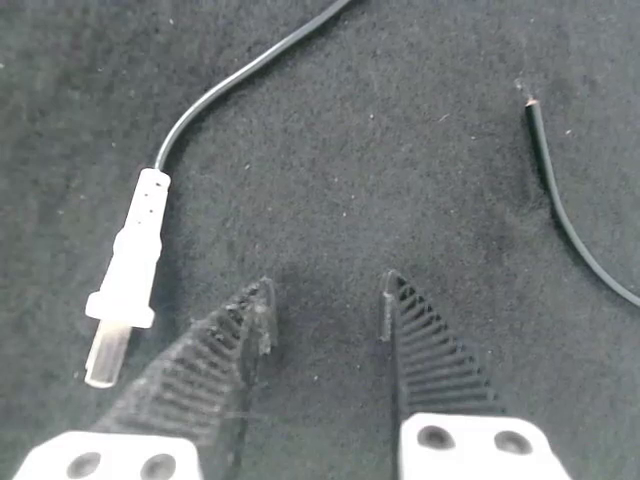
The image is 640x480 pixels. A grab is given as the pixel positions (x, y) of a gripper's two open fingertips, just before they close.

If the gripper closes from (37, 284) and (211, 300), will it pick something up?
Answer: Yes

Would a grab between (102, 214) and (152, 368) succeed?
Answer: No

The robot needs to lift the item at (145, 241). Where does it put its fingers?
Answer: [[49, 274], [203, 286]]

